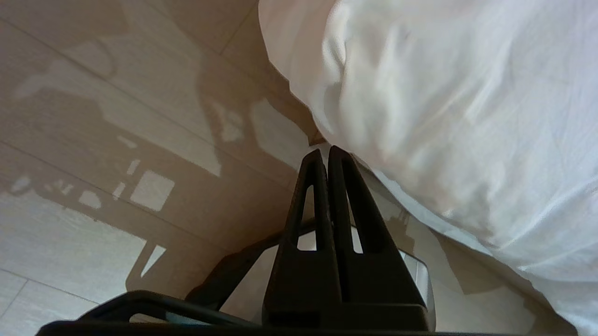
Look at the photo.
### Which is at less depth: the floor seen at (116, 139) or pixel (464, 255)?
the floor seen at (116, 139)

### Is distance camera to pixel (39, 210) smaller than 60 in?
yes

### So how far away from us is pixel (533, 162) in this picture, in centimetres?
about 28.6 cm

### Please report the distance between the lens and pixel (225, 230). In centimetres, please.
about 73.1 cm

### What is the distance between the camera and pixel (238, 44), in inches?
about 28.6 in

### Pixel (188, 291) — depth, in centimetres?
about 69.4 cm

